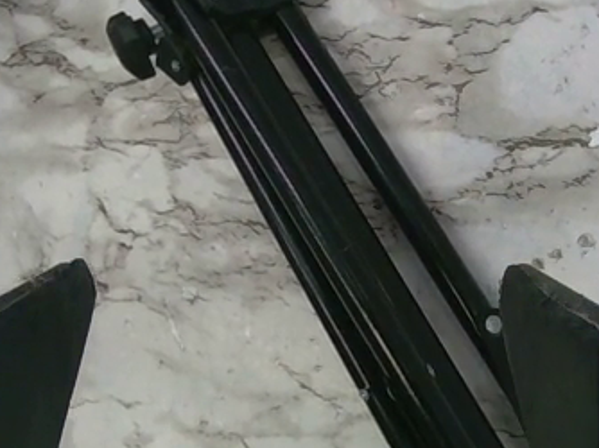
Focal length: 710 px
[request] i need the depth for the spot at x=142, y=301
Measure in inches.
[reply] Close to 12.6 in.
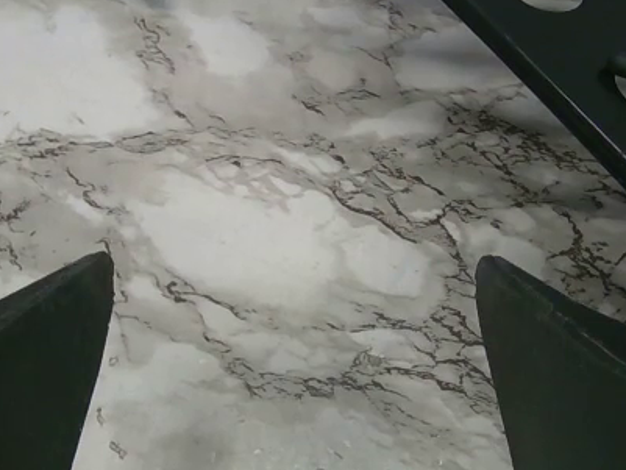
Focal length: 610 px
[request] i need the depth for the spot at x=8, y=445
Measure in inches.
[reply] Close to 4.1 in.
